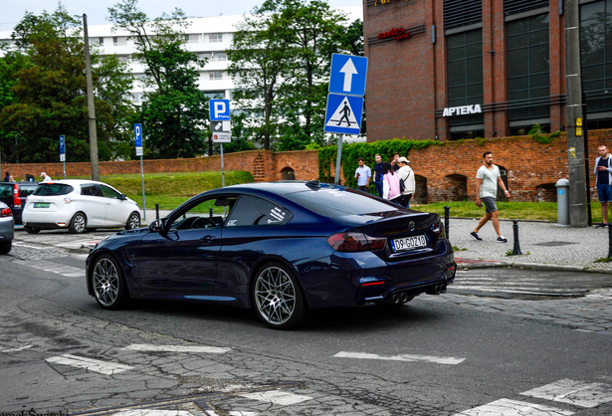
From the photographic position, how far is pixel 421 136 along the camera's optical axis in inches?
1487

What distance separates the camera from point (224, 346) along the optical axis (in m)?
6.04

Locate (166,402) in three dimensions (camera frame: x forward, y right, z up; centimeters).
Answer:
(439, -88, -123)

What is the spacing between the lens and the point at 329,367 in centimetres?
519

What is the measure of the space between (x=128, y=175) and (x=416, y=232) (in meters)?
49.0

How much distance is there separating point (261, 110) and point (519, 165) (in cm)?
3379

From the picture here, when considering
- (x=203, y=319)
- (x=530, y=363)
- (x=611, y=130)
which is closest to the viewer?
(x=530, y=363)

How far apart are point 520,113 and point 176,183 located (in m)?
25.1

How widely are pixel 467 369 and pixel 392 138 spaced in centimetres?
3503

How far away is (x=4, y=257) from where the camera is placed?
14.6 meters

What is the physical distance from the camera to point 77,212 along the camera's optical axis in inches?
794

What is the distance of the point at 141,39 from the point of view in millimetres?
64775

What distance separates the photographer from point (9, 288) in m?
10.2

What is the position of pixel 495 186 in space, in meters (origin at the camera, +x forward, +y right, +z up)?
(13.97, 3.80, 0.43)

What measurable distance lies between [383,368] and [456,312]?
2.39 m

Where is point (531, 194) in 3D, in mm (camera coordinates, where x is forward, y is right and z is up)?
(29471, 9585, 570)

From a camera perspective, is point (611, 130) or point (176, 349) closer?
point (176, 349)

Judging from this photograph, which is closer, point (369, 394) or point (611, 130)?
point (369, 394)

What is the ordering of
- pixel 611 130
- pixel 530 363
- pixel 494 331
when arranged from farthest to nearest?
pixel 611 130
pixel 494 331
pixel 530 363

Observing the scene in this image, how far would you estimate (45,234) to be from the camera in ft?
67.8

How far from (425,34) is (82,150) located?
33.2 metres

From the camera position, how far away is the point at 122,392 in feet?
15.3
